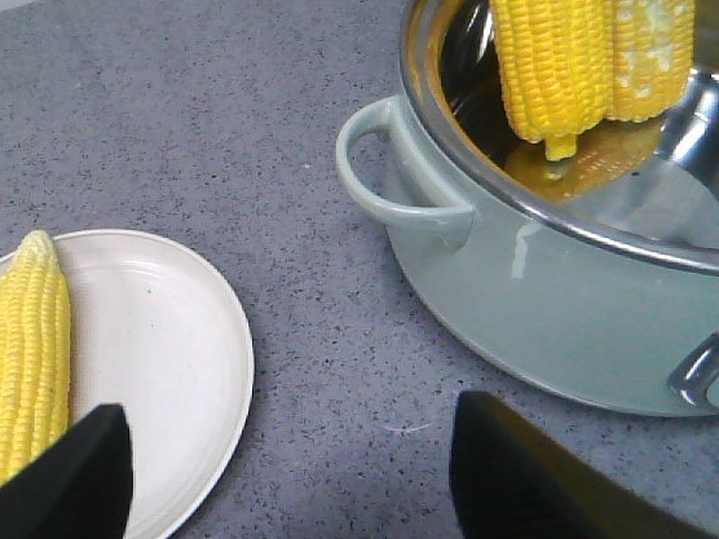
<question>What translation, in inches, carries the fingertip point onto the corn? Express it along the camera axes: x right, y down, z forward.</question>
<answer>(-5.1, 1.1, 7.3)</answer>
